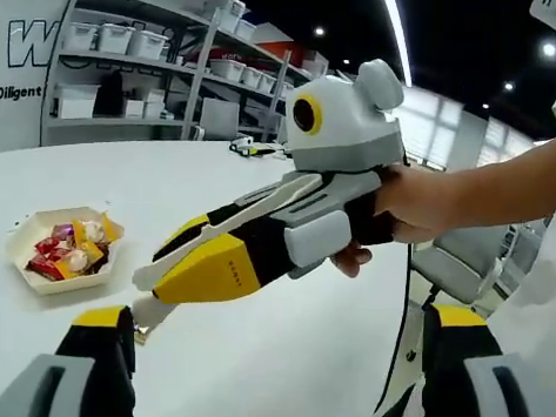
**Quick one: depth of the grey chair seen at x=463, y=260?**
1329 millimetres.

**From where this photo was taken, how far away is point x=121, y=132?**
2232 millimetres.

**If I drew a straight line from the white table seen at x=253, y=399 to point x=484, y=267, how long would it be?**
1694 millimetres.

**the depth at point x=256, y=73?**
2982 millimetres.

**What is the distance between point x=75, y=287 and the grey chair seen at x=463, y=260, measured point to point?**
1901 millimetres.

**distance from camera to the white table seen at x=253, y=399?**
201 millimetres.

**What distance separates point x=89, y=192 from the camera?**
476 millimetres.

